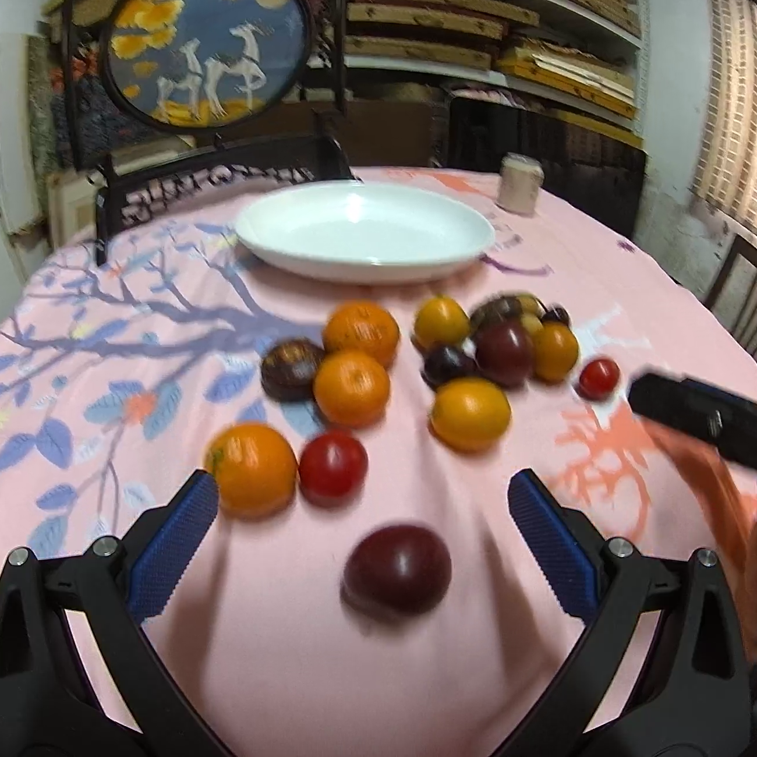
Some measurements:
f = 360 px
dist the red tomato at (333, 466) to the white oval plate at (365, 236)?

11.0 inches

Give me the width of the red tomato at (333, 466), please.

1.2 inches

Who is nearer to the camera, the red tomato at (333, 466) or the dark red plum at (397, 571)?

the dark red plum

